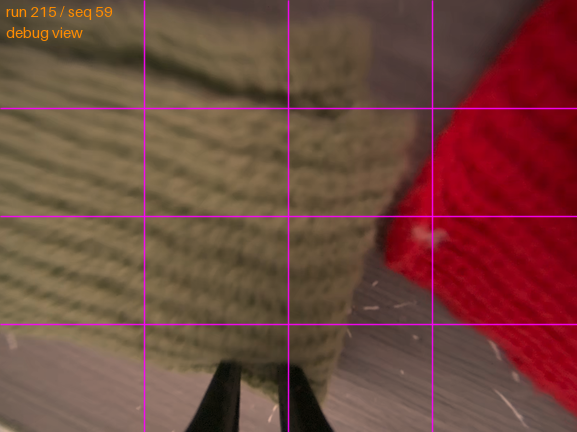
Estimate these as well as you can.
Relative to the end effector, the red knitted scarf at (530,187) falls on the right.
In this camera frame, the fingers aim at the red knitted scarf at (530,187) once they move up.
